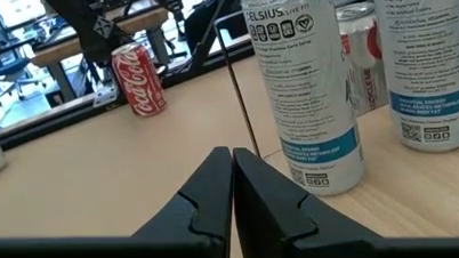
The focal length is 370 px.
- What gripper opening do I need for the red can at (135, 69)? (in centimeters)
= 6.6
